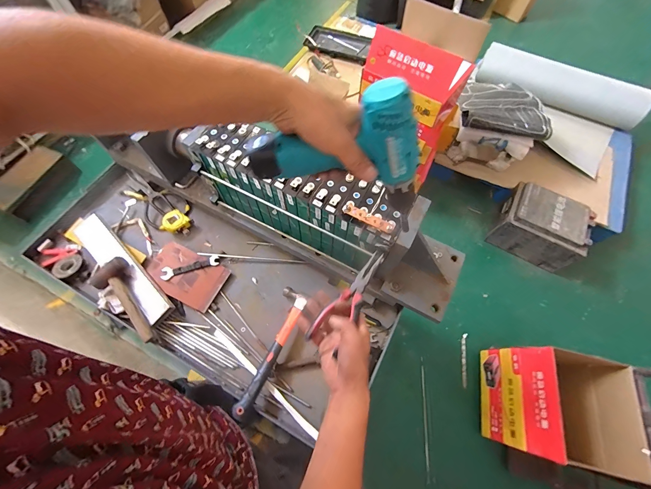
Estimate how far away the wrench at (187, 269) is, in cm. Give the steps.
Edge pixels: (160, 275), (220, 257)
Actual span across the view ≈ 18.0 cm
Apparent span = √((220 − 160)² + (275 − 257)²) = 63 px
Focal length ≈ 280 px
Distance = focal length × actual span / apparent span = 280 × 18.0 / 63 = 80.0 cm
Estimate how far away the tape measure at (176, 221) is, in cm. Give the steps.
Edge pixels: (160, 222), (193, 222)
Actual span across the view ≈ 9.9 cm
Apparent span = 193 − 160 = 33 px
Distance = focal length × actual span / apparent span = 280 × 9.9 / 33 = 84.0 cm
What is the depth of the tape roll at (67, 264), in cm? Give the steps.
Edge pixels: (51, 273), (83, 259)
Actual span across the view ≈ 10.1 cm
Apparent span = √((83 − 51)² + (273 − 259)²) = 35 px
Distance = focal length × actual span / apparent span = 280 × 10.1 / 35 = 80.8 cm
